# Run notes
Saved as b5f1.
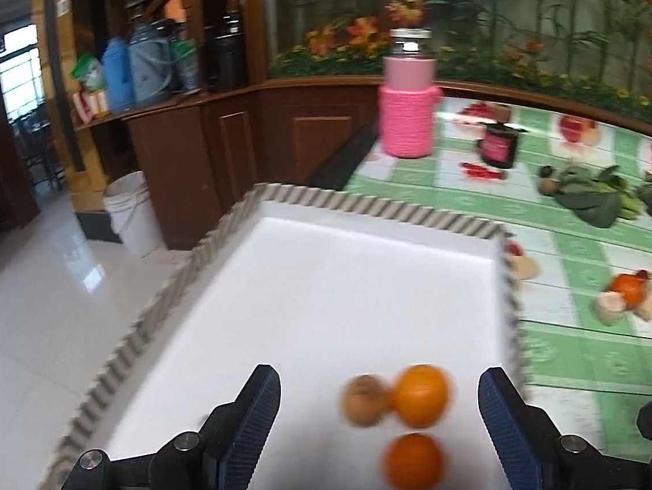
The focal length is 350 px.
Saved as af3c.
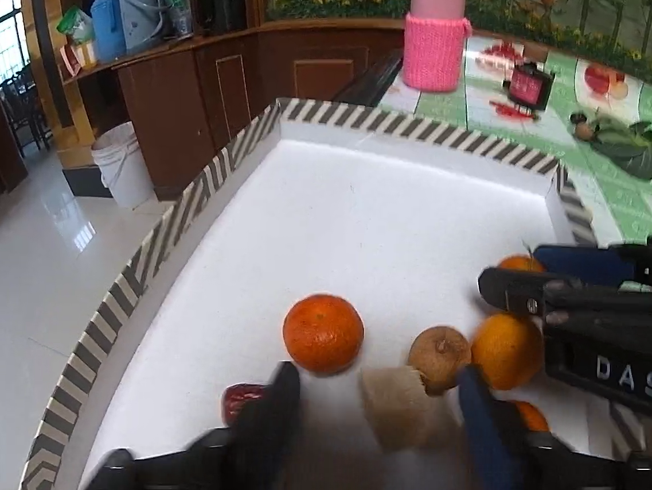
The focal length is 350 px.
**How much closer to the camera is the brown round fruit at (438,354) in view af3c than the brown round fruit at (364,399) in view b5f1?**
4.0 centimeters.

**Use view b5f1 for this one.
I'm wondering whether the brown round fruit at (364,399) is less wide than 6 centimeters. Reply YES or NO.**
YES.

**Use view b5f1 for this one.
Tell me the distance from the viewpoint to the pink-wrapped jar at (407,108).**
43.4 centimeters.

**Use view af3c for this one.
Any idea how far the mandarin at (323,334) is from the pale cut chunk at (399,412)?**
4.1 centimeters.

